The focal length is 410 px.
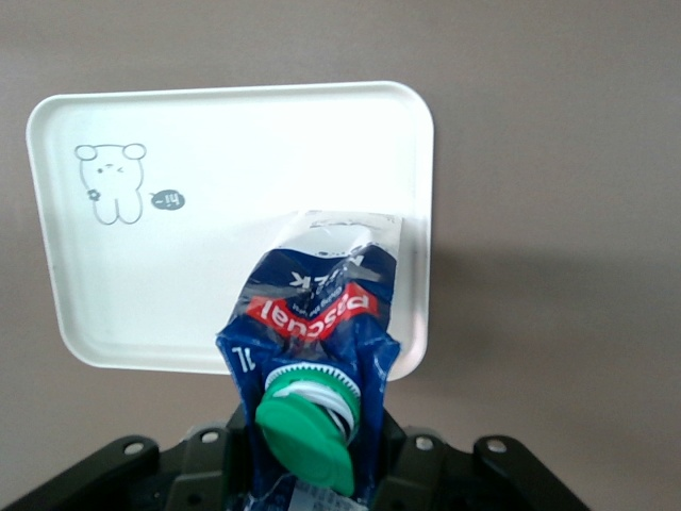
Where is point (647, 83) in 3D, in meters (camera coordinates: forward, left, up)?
(0.267, -0.199, 0.114)

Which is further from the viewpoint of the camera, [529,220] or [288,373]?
[529,220]

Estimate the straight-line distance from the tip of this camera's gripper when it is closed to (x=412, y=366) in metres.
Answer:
0.17

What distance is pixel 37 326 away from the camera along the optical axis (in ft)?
1.20

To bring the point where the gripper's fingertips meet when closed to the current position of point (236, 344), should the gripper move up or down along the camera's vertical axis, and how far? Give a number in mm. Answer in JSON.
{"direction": "up", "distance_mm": 34}

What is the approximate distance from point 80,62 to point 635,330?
463mm

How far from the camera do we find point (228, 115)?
30.4cm

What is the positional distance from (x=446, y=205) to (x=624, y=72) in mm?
141

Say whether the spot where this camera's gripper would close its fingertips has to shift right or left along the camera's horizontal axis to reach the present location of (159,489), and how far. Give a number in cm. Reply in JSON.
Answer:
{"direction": "left", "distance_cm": 3.6}

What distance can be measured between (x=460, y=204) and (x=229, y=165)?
174mm

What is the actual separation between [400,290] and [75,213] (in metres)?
0.27

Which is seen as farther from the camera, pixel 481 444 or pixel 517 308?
pixel 517 308

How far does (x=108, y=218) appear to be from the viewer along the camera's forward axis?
33.3 cm

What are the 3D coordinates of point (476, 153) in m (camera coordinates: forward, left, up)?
(0.290, -0.094, 0.073)

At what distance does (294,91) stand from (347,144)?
54 mm

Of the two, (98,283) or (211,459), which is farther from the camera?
(98,283)

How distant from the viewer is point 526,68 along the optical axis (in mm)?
274

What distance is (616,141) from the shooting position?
27.7cm

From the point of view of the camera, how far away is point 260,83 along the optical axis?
0.976 feet

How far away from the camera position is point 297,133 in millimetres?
300

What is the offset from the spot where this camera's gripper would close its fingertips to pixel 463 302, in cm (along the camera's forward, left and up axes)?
(14.9, -10.2, 2.5)

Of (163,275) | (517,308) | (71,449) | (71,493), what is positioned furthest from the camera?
(71,449)

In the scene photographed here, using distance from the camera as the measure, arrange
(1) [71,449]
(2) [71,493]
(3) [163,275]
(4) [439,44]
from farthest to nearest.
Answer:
(1) [71,449] → (3) [163,275] → (4) [439,44] → (2) [71,493]

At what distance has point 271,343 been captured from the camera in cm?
12.1

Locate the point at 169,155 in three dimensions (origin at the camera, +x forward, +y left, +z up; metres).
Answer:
(0.316, 0.134, 0.078)

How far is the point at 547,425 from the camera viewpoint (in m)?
0.33

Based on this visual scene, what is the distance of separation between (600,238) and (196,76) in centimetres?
31.6
